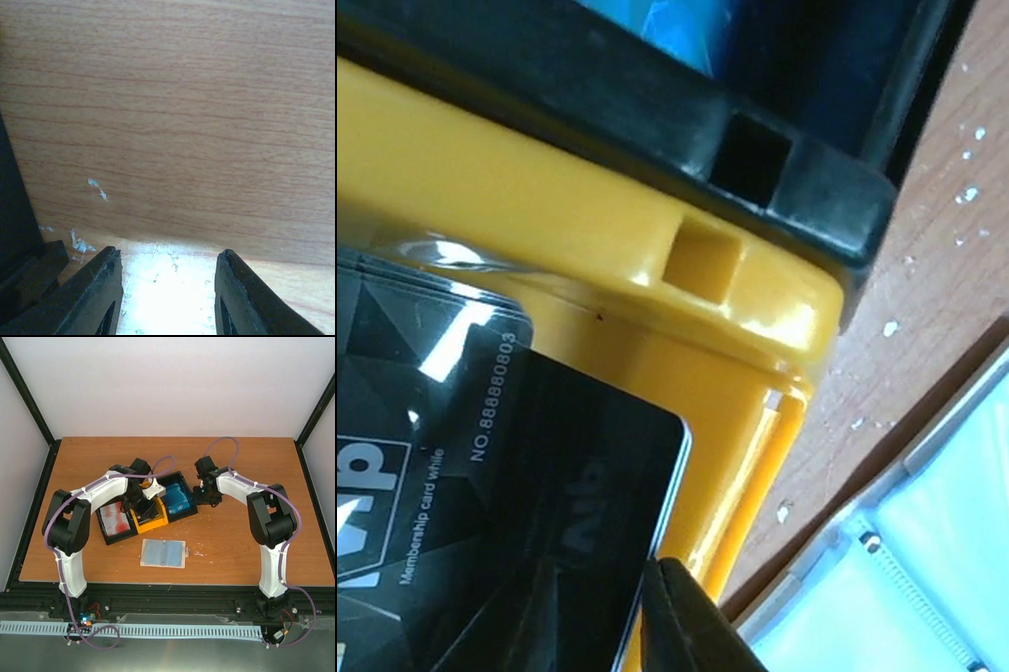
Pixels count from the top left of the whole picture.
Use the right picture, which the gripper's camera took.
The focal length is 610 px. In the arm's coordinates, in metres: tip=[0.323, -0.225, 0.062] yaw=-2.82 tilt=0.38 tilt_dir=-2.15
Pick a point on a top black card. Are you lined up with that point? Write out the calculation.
Top black card: at (407, 512)
Where the gripper would land: (597, 596)
Error right in the picture ~ -0.027 m
Error up in the picture ~ 0.007 m
Picture right, in the arm's axes = (cos(yaw), sin(yaw)) = (cos(-2.82), sin(-2.82)) = (-0.949, -0.316)
Picture up, in the arm's axes = (-sin(yaw), cos(yaw)) = (0.316, -0.949)
Move = error right * picture right + error up * picture up = -0.027 * (-0.949, -0.316) + 0.007 * (0.316, -0.949) = (0.028, 0.002) m
Target = tip + move = (0.323, -0.225) + (0.028, 0.002) = (0.351, -0.223) m
Distance to move = sqrt(0.028**2 + 0.002**2) = 0.028 m
Lined up (within 0.02 m)? 0.028 >= 0.02, so no
